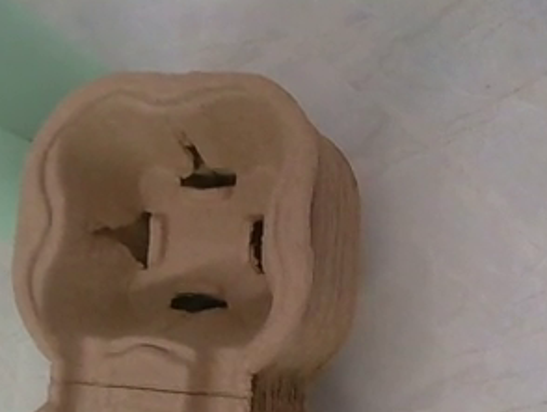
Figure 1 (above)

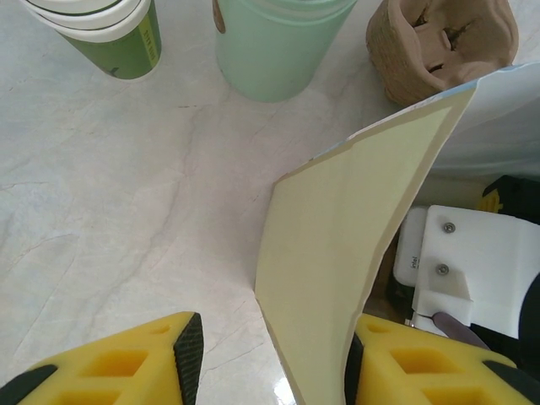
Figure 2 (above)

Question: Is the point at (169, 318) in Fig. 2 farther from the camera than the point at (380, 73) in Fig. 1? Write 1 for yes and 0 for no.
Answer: 0

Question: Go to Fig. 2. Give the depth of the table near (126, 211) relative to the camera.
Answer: Roughly 31.7cm

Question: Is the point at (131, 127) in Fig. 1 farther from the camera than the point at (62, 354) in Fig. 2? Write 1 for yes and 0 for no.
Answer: 1

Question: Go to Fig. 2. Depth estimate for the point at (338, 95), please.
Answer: Roughly 34.8cm

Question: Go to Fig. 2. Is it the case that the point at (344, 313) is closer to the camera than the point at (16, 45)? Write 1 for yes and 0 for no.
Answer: 1

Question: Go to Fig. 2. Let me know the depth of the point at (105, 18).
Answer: Roughly 20.7cm

